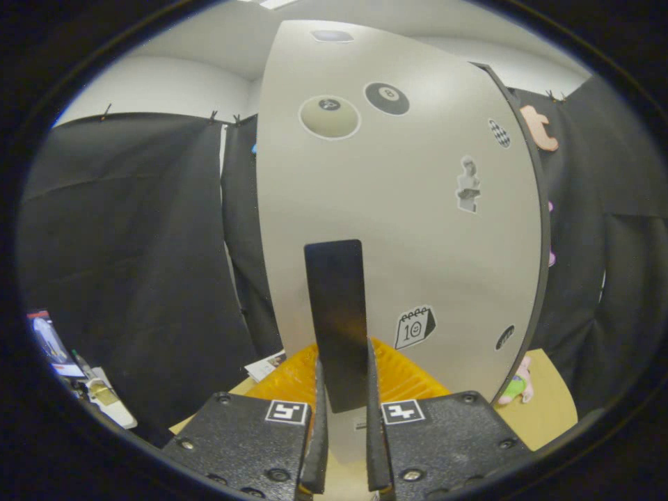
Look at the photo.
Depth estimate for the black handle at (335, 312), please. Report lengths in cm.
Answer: 12.1
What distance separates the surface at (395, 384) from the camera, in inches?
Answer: 3.3
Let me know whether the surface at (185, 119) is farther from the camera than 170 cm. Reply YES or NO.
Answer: NO
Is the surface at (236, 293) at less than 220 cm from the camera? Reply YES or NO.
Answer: YES
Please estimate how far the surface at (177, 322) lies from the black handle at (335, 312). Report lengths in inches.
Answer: 39.2
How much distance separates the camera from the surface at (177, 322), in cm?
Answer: 75.8
